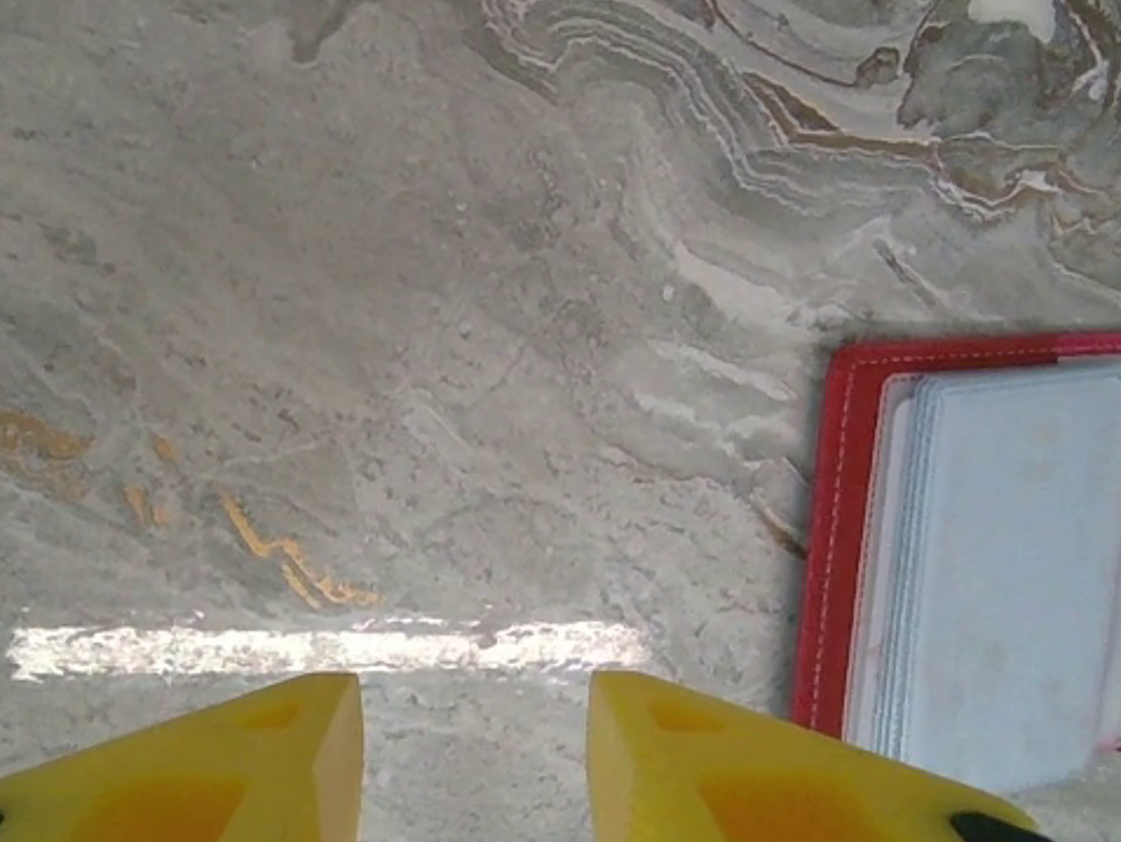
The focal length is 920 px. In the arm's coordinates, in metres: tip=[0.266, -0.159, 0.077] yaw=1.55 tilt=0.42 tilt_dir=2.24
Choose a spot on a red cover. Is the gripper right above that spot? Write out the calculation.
Red cover: at (859, 374)
Where the gripper would land: (348, 520)
Error right in the image ≈ 0.097 m
Error up in the image ≈ 0.020 m
Image right, in the arm's axes = (cos(yaw), sin(yaw)) = (cos(1.55), sin(1.55)) = (0.021, 1.000)
Image up, in the arm's axes = (-sin(yaw), cos(yaw)) = (-1.000, 0.021)
Move = error right × image right + error up × image up = 0.097 × (0.021, 1.000) + 0.020 × (-1.000, 0.021) = (-0.018, 0.097) m
Goal = tip + move = (0.266, -0.159) + (-0.018, 0.097) = (0.248, -0.062) m
Distance to move = √((-0.018)² + 0.097²) = 0.099 m
Lined up (within 0.02 m)? 0.099 ≥ 0.02, so no
